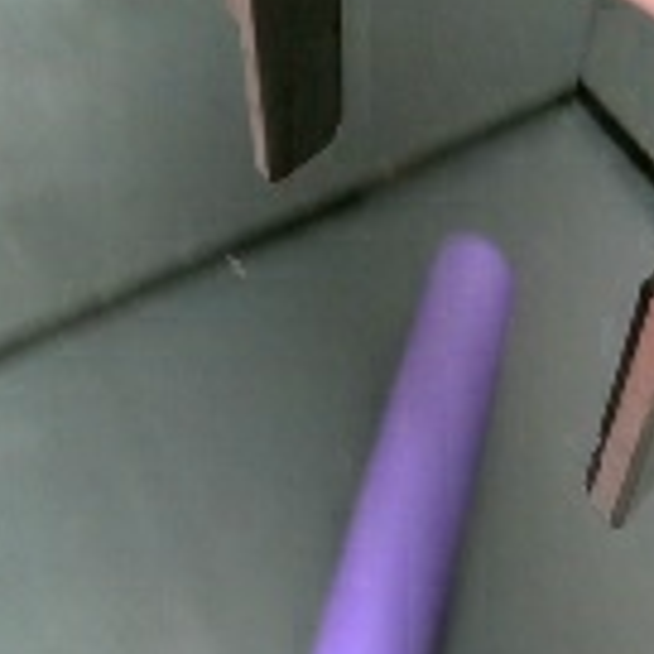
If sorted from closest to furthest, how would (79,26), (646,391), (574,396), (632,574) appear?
(646,391)
(632,574)
(574,396)
(79,26)

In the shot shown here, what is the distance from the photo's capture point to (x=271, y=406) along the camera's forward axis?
278 mm

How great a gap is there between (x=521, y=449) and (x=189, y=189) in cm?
14.9

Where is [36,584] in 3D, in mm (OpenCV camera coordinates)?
(-93, 62, 244)

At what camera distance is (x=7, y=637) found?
0.235 meters

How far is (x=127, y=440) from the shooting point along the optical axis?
0.273m

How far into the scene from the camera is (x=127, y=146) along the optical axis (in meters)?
0.300

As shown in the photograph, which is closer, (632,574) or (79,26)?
(632,574)

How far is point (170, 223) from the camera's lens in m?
0.306

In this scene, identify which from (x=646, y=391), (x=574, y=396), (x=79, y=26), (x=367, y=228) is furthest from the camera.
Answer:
(x=367, y=228)

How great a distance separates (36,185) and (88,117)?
27mm

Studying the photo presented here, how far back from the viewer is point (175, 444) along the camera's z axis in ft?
0.887

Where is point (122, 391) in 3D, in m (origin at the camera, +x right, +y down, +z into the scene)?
(-0.075, 0.019, 0.284)

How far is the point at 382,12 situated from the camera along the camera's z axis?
32.9 cm

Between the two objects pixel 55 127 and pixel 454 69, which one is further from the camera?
pixel 454 69

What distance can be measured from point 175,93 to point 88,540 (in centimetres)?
13.3

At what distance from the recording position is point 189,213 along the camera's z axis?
308mm

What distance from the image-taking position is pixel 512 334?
0.955 feet

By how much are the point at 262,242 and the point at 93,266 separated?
0.220ft

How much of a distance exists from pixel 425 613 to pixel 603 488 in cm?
9.6

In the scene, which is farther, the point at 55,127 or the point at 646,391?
the point at 55,127

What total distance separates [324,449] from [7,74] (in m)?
0.152

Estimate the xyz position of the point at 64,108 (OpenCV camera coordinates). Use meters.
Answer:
(-0.095, -0.059, 0.293)
